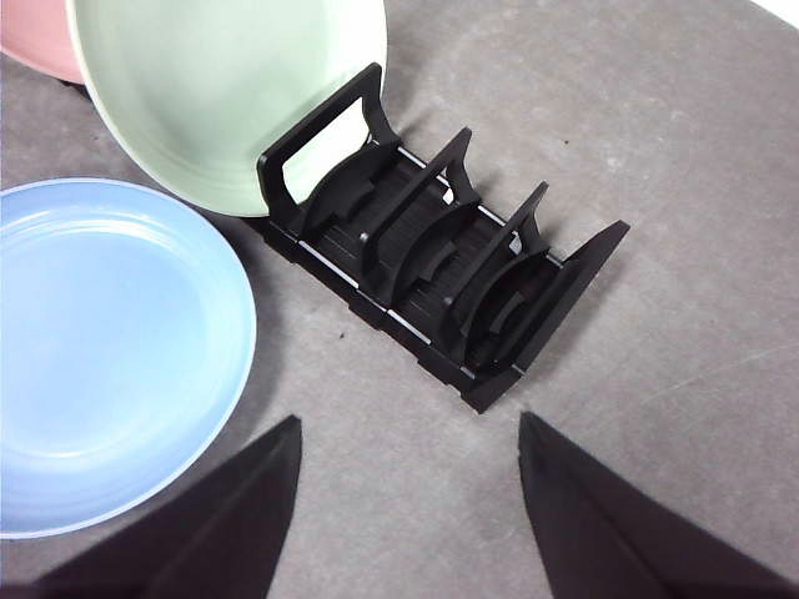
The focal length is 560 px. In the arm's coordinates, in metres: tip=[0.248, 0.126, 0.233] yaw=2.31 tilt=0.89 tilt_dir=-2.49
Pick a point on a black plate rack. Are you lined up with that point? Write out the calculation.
Black plate rack: pixel (465, 283)
Spot straight below the gripper: (365, 540)
Gap right in the image ≈ 0.042 m
Gap up in the image ≈ 0.114 m
Image right, in the arm's axes = (cos(yaw), sin(yaw)) = (cos(2.31), sin(2.31)) = (-0.674, 0.739)
Image up, in the arm's axes = (-sin(yaw), cos(yaw)) = (-0.739, -0.674)
Move = gap right · image right + gap up · image up = 0.042 · (-0.674, 0.739) + 0.114 · (-0.739, -0.674) = (-0.113, -0.046) m
Target = tip + move = (0.248, 0.126) + (-0.113, -0.046) = (0.135, 0.080) m
Length of the move = √((-0.113)² + (-0.046)²) = 0.122 m
Lined up (within 0.02 m)? 0.122 ≥ 0.02, so no
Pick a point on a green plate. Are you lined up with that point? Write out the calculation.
Green plate: pixel (197, 81)
Spot straight below the gripper: (365, 540)
Gap right in the image ≈ -0.110 m
Gap up in the image ≈ 0.227 m
Image right, in the arm's axes = (cos(yaw), sin(yaw)) = (cos(2.31), sin(2.31)) = (-0.674, 0.739)
Image up, in the arm's axes = (-sin(yaw), cos(yaw)) = (-0.739, -0.674)
Move = gap right · image right + gap up · image up = -0.110 · (-0.674, 0.739) + 0.227 · (-0.739, -0.674) = (-0.094, -0.234) m
Target = tip + move = (0.248, 0.126) + (-0.094, -0.234) = (0.154, -0.108) m
Length of the move = √((-0.094)² + (-0.234)²) = 0.252 m
Lined up (within 0.02 m)? 0.252 ≥ 0.02, so no
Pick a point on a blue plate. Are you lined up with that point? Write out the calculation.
Blue plate: pixel (129, 308)
Spot straight below the gripper: (365, 540)
Gap right in the image ≈ -0.144 m
Gap up in the image ≈ 0.121 m
Image right, in the arm's axes = (cos(yaw), sin(yaw)) = (cos(2.31), sin(2.31)) = (-0.674, 0.739)
Image up, in the arm's axes = (-sin(yaw), cos(yaw)) = (-0.739, -0.674)
Move = gap right · image right + gap up · image up = -0.144 · (-0.674, 0.739) + 0.121 · (-0.739, -0.674) = (0.008, -0.188) m
Target = tip + move = (0.248, 0.126) + (0.008, -0.188) = (0.256, -0.062) m
Length of the move = √(0.008² + (-0.188)²) = 0.188 m
Lined up (within 0.02 m)? 0.188 ≥ 0.02, so no
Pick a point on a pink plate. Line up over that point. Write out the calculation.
Pink plate: pixel (34, 38)
Spot straight below the gripper: (365, 540)
Gap right in the image ≈ -0.217 m
Gap up in the image ≈ 0.268 m
Image right, in the arm's axes = (cos(yaw), sin(yaw)) = (cos(2.31), sin(2.31)) = (-0.674, 0.739)
Image up, in the arm's axes = (-sin(yaw), cos(yaw)) = (-0.739, -0.674)
Move = gap right · image right + gap up · image up = -0.217 · (-0.674, 0.739) + 0.268 · (-0.739, -0.674) = (-0.052, -0.341) m
Target = tip + move = (0.248, 0.126) + (-0.052, -0.341) = (0.196, -0.215) m
Length of the move = √((-0.052)² + (-0.341)²) = 0.345 m
Lined up already (within 0.02 m)? 0.345 ≥ 0.02, so no
